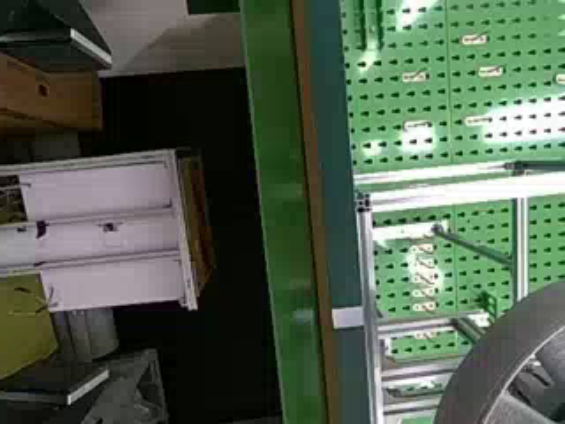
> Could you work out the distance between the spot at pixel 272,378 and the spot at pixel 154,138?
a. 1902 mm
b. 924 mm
b
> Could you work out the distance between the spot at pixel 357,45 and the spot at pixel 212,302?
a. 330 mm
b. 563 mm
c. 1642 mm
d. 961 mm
d
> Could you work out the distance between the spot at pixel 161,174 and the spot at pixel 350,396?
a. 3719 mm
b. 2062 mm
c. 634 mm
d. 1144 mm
c
